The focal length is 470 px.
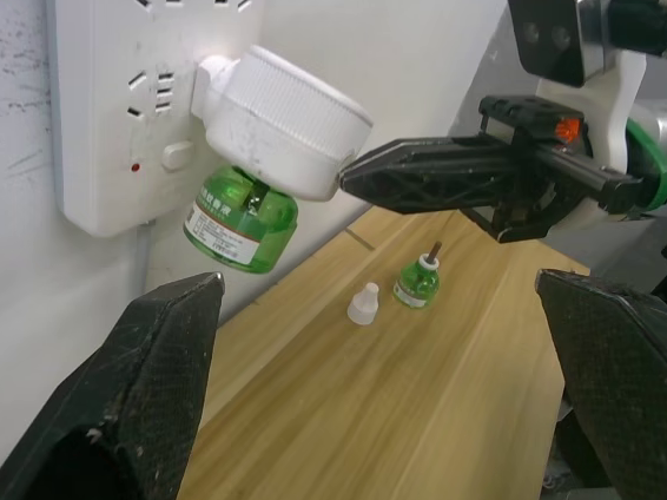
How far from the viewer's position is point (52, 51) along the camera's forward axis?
0.520ft

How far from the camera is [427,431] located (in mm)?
378

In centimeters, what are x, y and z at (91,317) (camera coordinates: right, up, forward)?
(-14.7, -4.1, 28.4)

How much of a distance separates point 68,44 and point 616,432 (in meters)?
0.181

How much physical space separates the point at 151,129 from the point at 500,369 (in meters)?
0.388

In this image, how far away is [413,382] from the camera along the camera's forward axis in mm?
413

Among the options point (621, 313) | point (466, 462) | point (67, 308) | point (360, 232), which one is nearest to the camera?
point (621, 313)

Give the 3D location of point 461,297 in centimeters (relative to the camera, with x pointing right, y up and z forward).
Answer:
(14.4, -5.4, 52.2)

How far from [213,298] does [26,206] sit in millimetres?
153

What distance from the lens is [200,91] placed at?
0.193 metres

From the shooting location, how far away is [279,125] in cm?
17.3

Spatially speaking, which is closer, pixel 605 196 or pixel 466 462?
pixel 605 196

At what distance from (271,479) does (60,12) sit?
29.6 centimetres

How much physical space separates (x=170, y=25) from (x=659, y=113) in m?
0.219

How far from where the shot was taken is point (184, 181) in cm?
22.7

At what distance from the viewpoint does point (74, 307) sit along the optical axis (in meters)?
0.266

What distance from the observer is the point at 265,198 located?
7.59 inches

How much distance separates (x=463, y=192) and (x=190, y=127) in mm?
123

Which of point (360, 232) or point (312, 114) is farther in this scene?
point (360, 232)

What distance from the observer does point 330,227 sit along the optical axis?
56.7 centimetres

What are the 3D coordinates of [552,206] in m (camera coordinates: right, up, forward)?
(0.100, 0.020, 0.210)

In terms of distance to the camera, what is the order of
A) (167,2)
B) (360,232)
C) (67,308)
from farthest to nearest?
1. (360,232)
2. (67,308)
3. (167,2)

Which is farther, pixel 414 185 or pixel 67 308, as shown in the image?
pixel 67 308
